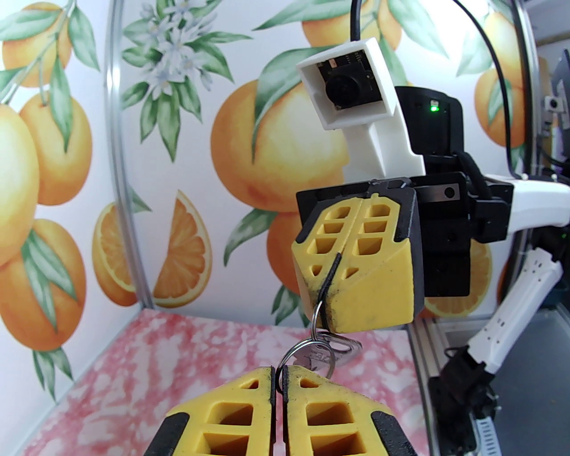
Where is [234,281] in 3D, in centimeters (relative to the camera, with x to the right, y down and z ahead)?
(-11.0, 13.0, 73.9)

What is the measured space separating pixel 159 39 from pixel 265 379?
74.4cm

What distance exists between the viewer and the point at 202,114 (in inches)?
24.05

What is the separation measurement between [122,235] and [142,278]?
140mm

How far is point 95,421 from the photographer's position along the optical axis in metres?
0.387

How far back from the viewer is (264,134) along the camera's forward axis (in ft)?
1.982

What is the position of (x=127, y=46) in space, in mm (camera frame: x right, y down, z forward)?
(-383, -461, 573)

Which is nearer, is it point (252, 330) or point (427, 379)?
point (427, 379)

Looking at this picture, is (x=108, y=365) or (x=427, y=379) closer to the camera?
(x=427, y=379)

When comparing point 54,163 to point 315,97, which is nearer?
point 315,97

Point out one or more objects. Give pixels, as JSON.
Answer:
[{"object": "silvery key", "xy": [333, 352]}]

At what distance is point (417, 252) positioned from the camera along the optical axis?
0.115 metres

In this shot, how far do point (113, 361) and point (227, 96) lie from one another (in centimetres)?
64.4

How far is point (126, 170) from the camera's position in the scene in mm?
688

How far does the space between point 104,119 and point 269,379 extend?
0.752 meters

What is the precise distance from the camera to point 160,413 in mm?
440

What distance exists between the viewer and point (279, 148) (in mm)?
609

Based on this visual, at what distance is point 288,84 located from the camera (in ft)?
1.837
